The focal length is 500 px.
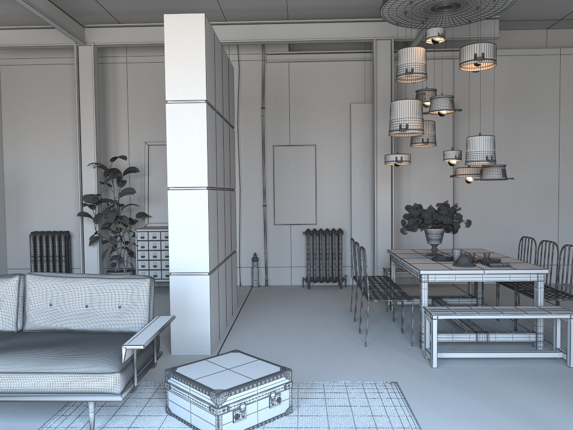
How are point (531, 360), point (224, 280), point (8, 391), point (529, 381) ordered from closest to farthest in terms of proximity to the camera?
1. point (8, 391)
2. point (529, 381)
3. point (531, 360)
4. point (224, 280)

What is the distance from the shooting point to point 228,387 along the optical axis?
125 inches

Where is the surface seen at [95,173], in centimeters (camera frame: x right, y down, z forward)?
(-295, -65, 769)

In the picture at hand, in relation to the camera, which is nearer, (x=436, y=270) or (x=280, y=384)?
(x=280, y=384)

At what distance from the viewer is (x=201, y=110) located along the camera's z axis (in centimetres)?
469

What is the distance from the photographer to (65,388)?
3.10 metres

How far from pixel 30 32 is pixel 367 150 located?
5.59 metres

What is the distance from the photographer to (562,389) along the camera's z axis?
385 centimetres

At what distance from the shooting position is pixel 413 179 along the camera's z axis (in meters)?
8.09

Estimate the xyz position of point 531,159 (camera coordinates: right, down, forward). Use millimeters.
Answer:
(4041, -919, 8191)

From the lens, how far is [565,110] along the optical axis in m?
8.14

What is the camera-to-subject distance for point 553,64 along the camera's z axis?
8.12m

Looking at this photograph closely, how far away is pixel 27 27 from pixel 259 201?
4478 mm

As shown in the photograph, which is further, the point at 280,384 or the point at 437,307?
the point at 437,307

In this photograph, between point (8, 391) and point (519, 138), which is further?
point (519, 138)

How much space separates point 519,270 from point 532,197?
3.99m

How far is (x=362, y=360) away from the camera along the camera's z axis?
180 inches

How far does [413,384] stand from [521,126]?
5.80 meters

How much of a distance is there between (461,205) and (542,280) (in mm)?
3566

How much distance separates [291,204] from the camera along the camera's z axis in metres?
8.32

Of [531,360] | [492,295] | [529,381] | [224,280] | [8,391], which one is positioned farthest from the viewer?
[492,295]

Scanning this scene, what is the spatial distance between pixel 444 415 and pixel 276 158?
554 cm

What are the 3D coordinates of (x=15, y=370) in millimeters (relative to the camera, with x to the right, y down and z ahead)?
(-1712, 986, 3139)
